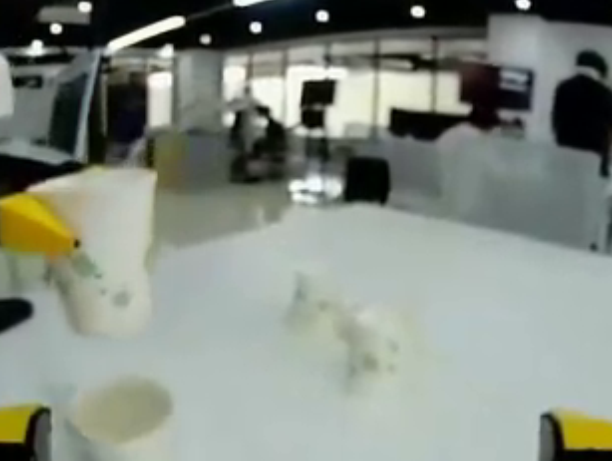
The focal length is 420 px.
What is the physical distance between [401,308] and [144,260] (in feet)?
1.569

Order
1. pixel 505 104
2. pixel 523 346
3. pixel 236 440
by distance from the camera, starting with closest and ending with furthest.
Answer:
1. pixel 236 440
2. pixel 523 346
3. pixel 505 104

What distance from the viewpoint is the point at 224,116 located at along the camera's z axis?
18.798ft

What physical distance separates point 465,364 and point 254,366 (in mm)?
253

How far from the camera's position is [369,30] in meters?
5.531

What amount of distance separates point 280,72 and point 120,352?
572.1 centimetres

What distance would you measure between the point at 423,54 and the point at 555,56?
6.097 ft

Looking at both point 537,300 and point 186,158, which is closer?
point 537,300

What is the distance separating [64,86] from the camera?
2.476 feet

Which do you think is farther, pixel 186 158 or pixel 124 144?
pixel 124 144

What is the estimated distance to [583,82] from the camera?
6.373ft

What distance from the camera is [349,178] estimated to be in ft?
15.611

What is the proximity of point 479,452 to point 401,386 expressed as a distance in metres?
0.125

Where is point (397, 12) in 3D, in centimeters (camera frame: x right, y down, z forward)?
(132.2, -307.2, 532.9)

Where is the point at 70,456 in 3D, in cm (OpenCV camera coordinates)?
(-20.3, 19.7, 28.8)

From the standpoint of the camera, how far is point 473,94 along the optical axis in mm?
2768

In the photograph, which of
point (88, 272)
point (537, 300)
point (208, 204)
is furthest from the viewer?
point (208, 204)

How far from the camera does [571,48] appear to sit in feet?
12.905

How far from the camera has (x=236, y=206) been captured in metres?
4.715

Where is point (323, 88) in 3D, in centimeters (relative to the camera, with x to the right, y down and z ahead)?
(21.8, -165.4, 474.8)

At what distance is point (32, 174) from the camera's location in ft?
0.781

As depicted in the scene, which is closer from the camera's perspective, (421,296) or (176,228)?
(421,296)

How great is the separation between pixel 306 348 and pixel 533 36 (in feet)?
17.165
